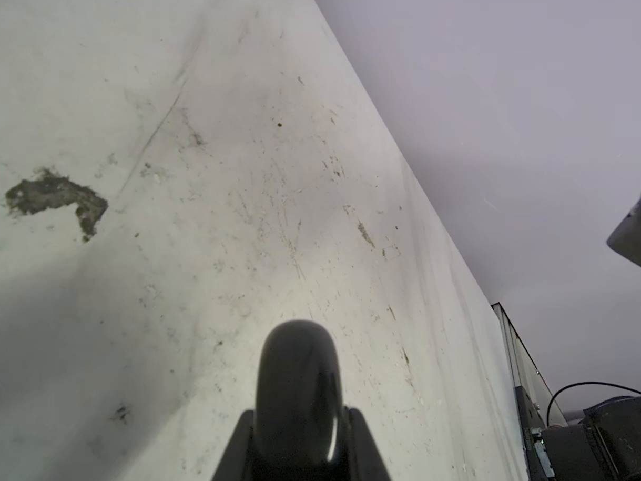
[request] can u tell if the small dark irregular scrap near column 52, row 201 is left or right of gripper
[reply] left
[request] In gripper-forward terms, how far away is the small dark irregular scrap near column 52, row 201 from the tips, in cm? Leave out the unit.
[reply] 5
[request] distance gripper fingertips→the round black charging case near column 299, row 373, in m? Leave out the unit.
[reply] 0.03
